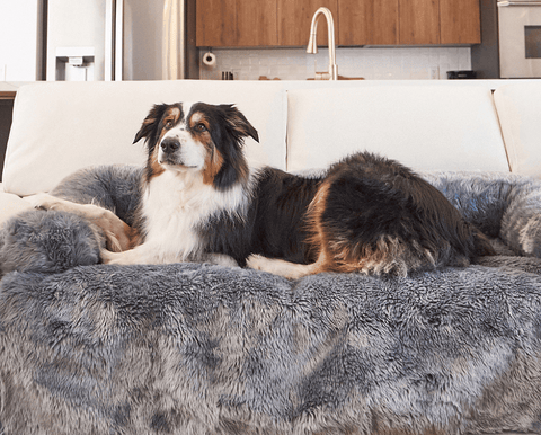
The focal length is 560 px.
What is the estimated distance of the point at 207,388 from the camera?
1.11 metres

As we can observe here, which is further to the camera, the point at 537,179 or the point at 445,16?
the point at 445,16

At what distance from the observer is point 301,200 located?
1.47m

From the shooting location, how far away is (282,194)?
4.91 feet

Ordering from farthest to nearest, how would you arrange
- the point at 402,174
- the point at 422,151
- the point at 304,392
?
the point at 422,151
the point at 402,174
the point at 304,392

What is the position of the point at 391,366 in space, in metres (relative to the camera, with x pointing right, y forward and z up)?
(0.24, 1.07, -0.29)

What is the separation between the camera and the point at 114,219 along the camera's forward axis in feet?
5.03

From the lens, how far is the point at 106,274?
1173mm

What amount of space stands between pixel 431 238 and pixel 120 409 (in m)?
0.73

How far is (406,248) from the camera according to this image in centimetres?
122

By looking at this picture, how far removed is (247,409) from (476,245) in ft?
2.32

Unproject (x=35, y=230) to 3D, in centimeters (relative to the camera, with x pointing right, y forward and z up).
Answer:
(-48, 120, -2)

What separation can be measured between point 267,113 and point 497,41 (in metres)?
3.45

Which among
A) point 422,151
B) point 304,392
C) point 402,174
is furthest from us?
point 422,151

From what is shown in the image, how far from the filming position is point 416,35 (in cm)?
484

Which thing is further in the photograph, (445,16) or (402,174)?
(445,16)

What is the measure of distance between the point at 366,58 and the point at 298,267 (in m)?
4.24

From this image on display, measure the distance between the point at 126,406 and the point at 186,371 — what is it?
135 millimetres

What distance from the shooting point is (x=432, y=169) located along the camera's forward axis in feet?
5.76

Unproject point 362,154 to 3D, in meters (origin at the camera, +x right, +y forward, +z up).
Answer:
(0.24, 1.45, 0.17)

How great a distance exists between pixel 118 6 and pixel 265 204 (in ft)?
12.1

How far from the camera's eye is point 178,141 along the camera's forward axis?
135cm

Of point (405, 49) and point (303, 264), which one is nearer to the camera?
point (303, 264)
